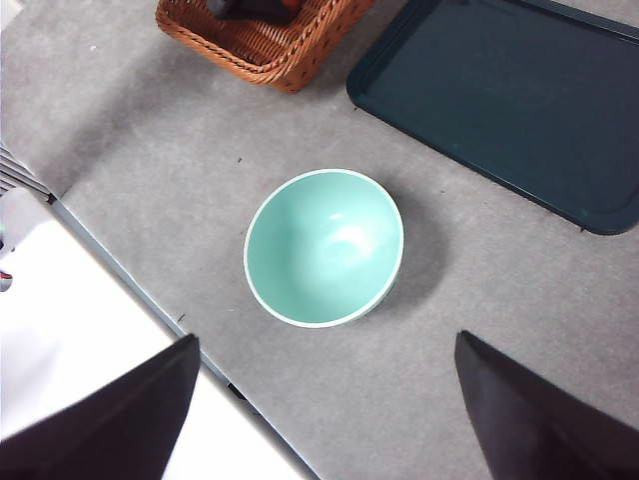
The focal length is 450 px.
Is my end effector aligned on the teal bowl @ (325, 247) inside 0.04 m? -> No.
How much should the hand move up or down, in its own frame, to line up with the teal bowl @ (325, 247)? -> 0.073 m down.
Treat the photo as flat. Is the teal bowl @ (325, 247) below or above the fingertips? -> Above.
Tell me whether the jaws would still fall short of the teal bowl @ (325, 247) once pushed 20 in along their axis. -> No.
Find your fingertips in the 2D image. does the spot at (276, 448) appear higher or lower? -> Lower.
